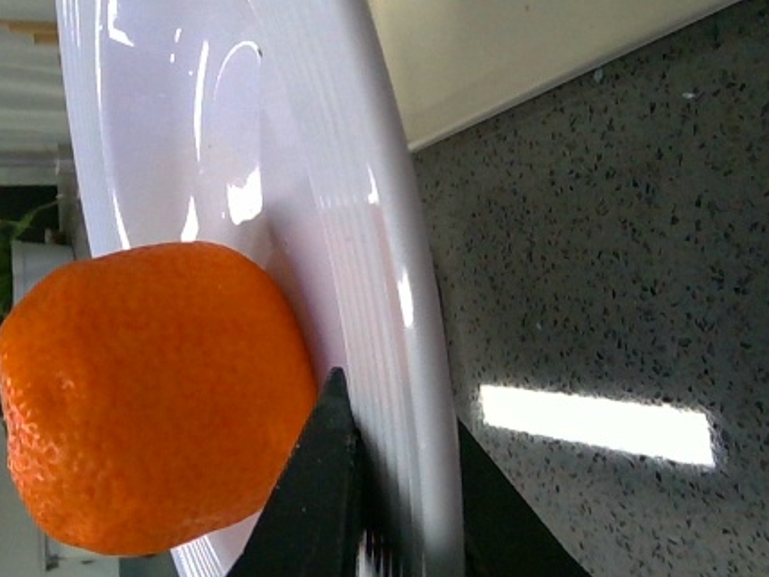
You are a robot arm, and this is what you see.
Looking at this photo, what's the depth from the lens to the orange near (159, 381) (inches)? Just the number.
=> 5.2
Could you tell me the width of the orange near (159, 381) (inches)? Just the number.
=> 2.3
